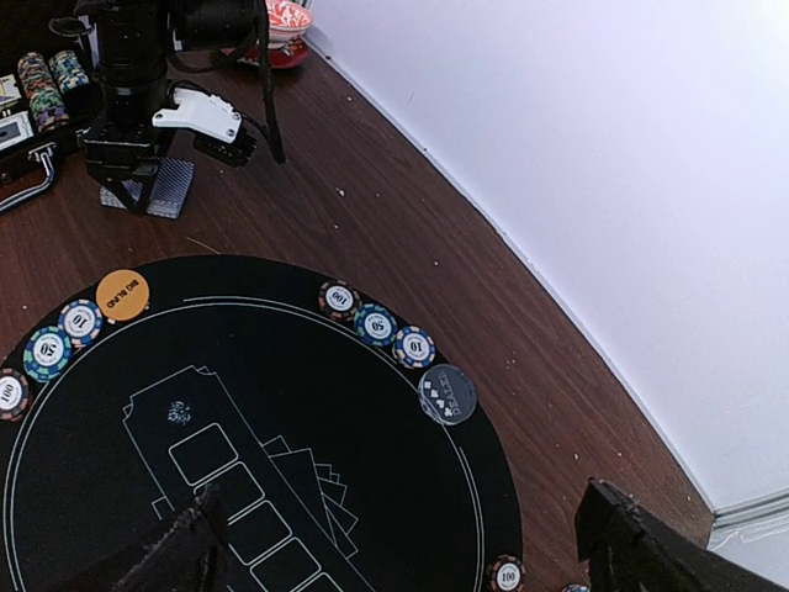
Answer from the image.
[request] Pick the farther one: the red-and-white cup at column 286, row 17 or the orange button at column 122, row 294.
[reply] red-and-white cup
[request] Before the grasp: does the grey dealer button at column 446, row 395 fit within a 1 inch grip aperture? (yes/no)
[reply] no
